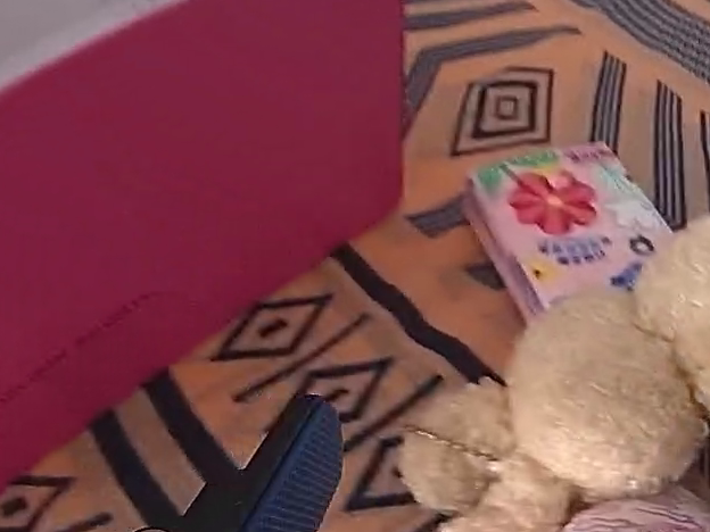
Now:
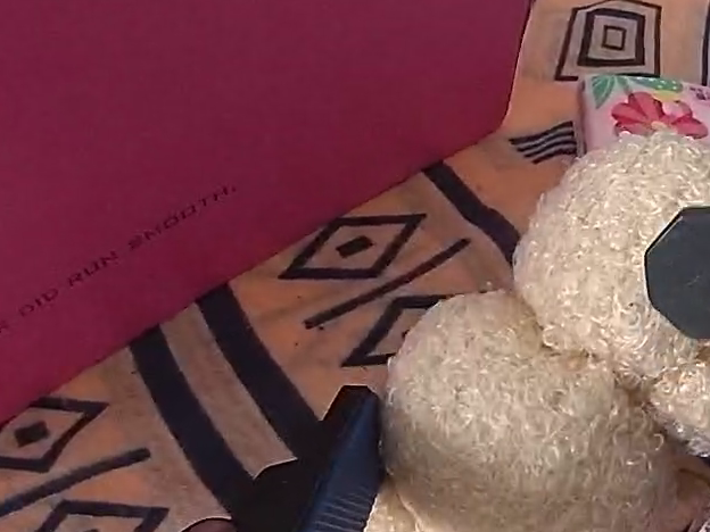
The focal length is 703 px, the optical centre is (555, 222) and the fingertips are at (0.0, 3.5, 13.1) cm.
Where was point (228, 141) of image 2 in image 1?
[147, 253]
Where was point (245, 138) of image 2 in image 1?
[162, 249]
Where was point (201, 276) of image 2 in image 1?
[144, 364]
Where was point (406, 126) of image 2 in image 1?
[308, 219]
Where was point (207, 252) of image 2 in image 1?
[146, 344]
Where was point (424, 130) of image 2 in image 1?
[325, 220]
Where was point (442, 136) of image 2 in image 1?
[341, 225]
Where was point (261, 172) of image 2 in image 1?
[181, 274]
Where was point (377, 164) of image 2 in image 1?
[286, 254]
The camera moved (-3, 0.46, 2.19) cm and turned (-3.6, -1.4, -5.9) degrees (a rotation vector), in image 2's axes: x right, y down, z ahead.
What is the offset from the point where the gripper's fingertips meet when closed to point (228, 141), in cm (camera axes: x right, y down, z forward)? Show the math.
In image 1: (147, 253)
Lens distortion: too large to triangulate
Estimated depth ≈ 13.9 cm
Right of the camera ≈ -7.0 cm
Down from the camera ≈ -1.7 cm
Offset = (right, down, depth) - fingertips = (-7.0, -1.7, 13.9) - (0.0, 3.5, 13.1) = (-7.0, -5.2, 0.8) cm
If I closed now, would that point be between the fingertips? no
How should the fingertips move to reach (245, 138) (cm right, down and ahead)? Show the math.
In image 1: (162, 249)
Lens distortion: too large to triangulate
Estimated depth ≈ 14.2 cm
Right of the camera ≈ -6.8 cm
Down from the camera ≈ -1.8 cm
Offset = (right, down, depth) - fingertips = (-6.8, -1.8, 14.2) - (0.0, 3.5, 13.1) = (-6.8, -5.3, 1.1) cm
If I closed now, would that point be between the fingertips? no
